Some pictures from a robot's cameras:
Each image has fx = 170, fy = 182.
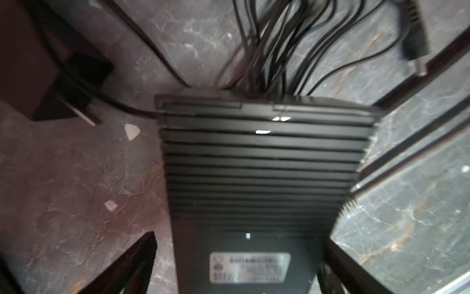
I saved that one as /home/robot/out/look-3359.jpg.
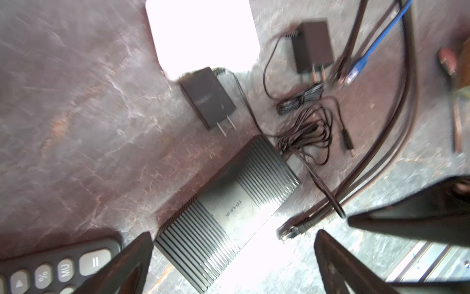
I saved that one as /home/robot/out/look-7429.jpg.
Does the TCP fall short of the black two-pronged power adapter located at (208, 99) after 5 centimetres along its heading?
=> Yes
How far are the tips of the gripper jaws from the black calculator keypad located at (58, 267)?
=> Approximately 15.6 centimetres
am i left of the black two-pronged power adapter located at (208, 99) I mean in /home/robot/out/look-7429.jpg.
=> No
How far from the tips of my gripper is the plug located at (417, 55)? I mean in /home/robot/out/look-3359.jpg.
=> Approximately 13.8 centimetres
